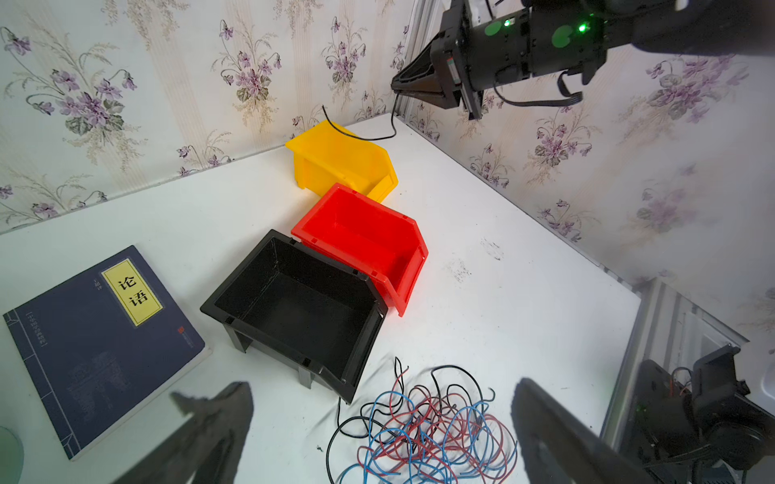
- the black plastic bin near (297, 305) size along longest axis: 18.2 centimeters.
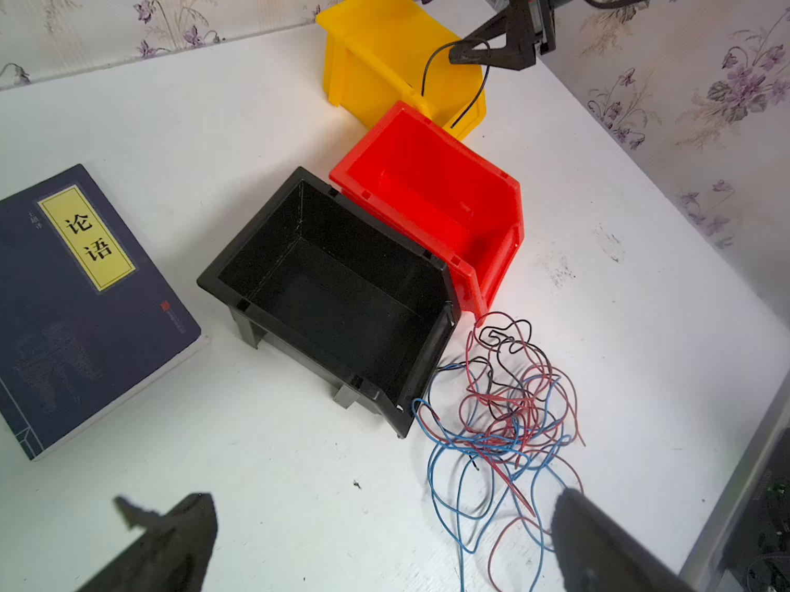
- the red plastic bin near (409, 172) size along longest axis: 18.1 centimeters.
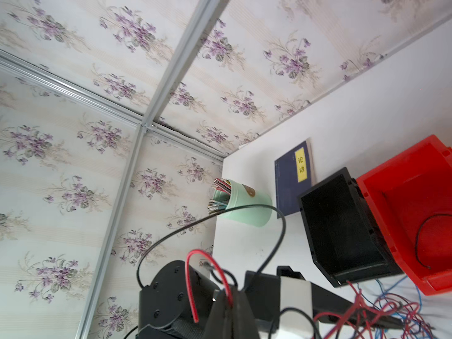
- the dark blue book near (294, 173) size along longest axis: 18.0 centimeters.
